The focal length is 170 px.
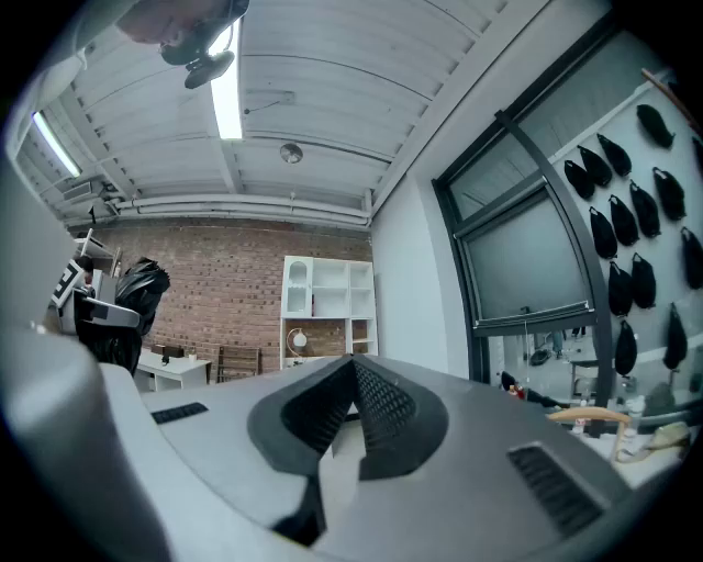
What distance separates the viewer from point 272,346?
1580 mm

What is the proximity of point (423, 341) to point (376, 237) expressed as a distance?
1.437 m

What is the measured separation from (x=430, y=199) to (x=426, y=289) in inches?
30.96

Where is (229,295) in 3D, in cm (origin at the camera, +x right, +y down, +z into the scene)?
(-140.9, 17.7, 155.4)

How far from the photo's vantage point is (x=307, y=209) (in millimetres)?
1769

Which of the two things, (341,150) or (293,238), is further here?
(293,238)

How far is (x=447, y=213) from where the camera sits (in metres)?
1.266

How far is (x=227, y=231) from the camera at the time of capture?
5.581 ft

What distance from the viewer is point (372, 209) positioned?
198.6cm

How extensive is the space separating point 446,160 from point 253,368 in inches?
105.99

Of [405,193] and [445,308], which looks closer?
[445,308]

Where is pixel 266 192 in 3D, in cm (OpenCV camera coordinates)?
(-116.0, -111.8, 182.2)

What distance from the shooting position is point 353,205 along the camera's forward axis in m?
2.047

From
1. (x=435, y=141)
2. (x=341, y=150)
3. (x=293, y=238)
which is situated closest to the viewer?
(x=435, y=141)

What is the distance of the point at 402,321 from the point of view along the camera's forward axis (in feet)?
4.904

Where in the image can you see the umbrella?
(138, 287)

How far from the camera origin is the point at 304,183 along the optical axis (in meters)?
1.757

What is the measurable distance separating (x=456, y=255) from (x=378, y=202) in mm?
1149
